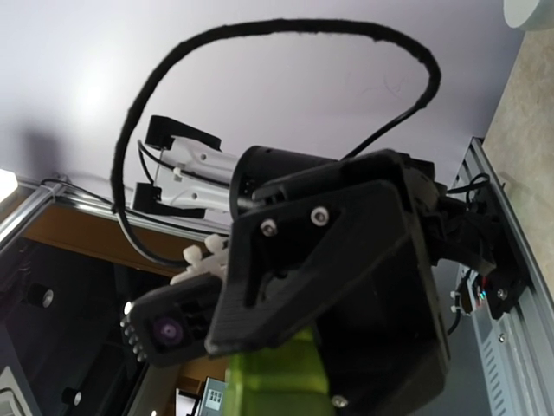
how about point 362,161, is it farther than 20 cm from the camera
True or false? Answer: False
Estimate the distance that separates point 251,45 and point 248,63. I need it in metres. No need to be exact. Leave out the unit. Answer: 0.03
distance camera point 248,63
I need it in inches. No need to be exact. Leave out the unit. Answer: 26
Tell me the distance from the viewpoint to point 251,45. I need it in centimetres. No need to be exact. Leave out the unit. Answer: 63
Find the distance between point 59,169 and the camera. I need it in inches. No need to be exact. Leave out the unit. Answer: 33
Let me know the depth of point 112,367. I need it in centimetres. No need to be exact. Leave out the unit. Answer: 494
